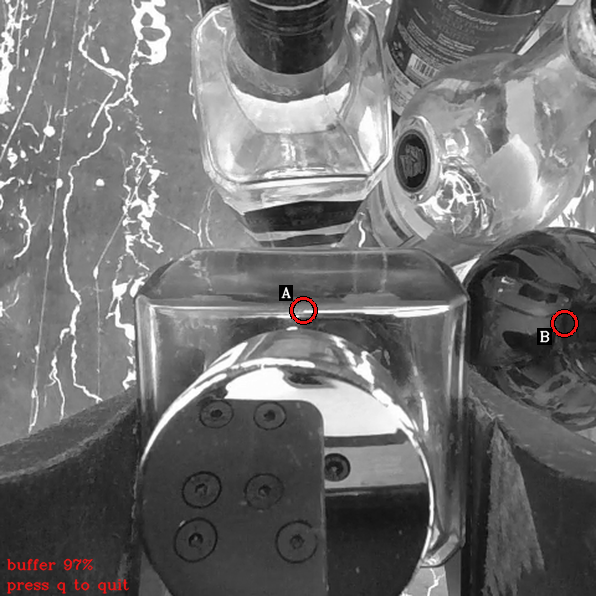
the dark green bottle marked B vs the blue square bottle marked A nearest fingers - The blue square bottle
